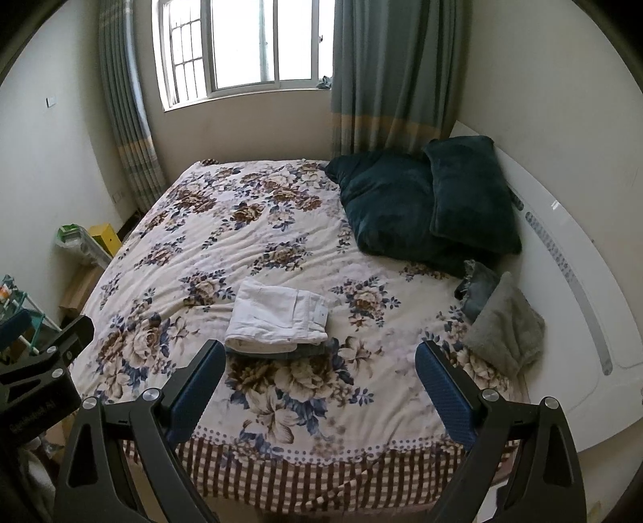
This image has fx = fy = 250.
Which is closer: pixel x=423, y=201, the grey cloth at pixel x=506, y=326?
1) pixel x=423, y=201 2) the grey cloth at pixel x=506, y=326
2) the grey cloth at pixel x=506, y=326
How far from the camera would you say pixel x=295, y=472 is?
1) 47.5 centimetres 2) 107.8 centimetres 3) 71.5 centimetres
1) 47.5 centimetres
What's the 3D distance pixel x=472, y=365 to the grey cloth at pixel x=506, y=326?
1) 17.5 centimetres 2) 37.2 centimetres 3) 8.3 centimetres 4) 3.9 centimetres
1) 17.5 centimetres
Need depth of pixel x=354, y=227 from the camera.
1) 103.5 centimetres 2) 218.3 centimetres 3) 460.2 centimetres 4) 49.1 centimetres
1) 103.5 centimetres
